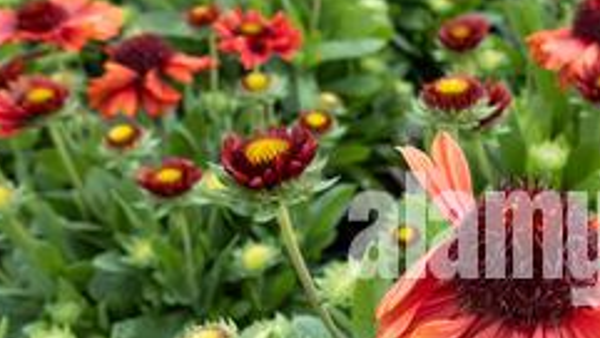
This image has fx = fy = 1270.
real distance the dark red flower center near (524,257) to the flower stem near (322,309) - 2 inches
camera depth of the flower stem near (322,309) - 13 inches
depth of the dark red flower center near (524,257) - 12 inches
